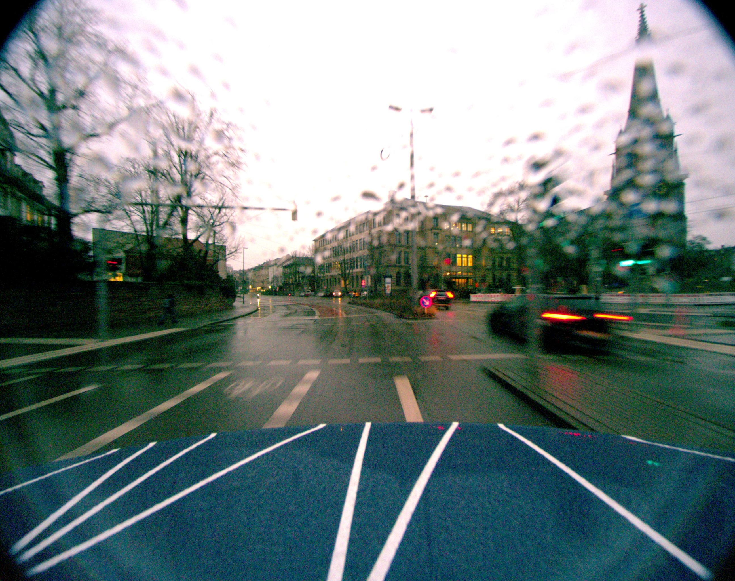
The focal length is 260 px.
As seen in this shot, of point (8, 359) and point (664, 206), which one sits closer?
point (8, 359)

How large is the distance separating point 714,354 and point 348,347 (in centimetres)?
959

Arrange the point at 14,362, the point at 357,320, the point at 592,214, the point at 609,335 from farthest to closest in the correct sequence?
1. the point at 592,214
2. the point at 357,320
3. the point at 14,362
4. the point at 609,335

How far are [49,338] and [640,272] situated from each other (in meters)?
31.8

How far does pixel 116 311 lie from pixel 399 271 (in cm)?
4725

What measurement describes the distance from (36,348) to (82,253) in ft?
13.2

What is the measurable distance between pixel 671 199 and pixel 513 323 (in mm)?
112061

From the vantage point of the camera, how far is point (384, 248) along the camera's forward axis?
56907mm

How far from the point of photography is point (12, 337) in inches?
411

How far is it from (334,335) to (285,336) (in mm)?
2062

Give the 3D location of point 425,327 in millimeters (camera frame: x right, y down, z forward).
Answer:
(2547, 1520, 11601)

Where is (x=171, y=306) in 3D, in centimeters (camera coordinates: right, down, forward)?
(-1099, 74, 1435)

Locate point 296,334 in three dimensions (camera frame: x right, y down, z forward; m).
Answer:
(-3.11, 1.73, 11.00)

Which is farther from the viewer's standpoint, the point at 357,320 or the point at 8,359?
the point at 357,320

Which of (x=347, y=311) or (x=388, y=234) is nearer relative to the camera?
(x=347, y=311)

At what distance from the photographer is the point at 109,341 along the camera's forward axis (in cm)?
1027

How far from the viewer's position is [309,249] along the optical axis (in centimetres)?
7232

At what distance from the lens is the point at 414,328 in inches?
449

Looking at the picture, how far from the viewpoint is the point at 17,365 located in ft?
22.9

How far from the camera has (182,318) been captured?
17983 millimetres

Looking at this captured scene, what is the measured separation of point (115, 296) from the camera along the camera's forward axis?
1386cm

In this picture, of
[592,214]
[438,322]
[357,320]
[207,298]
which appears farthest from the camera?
[592,214]

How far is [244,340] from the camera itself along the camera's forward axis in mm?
9624
